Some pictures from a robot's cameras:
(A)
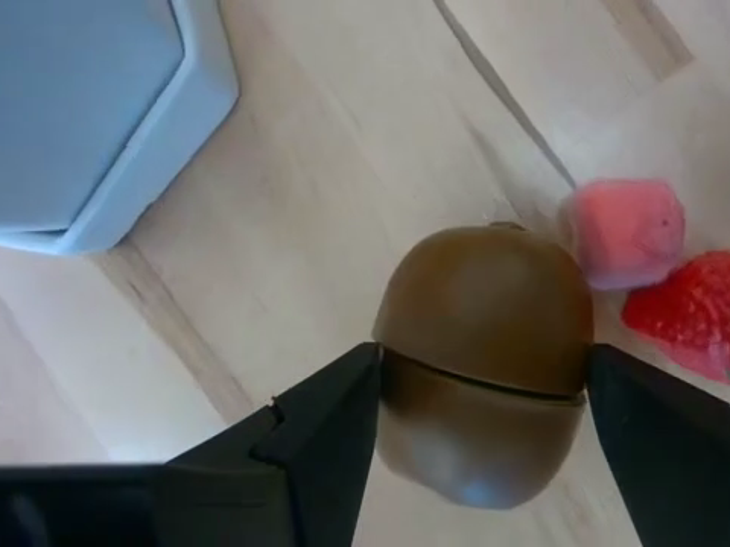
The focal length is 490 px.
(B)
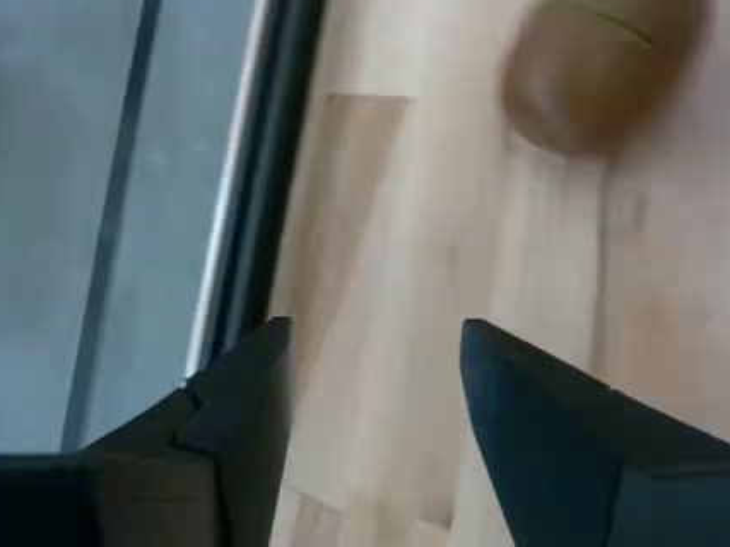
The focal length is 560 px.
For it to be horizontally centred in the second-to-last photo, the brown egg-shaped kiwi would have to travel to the left.
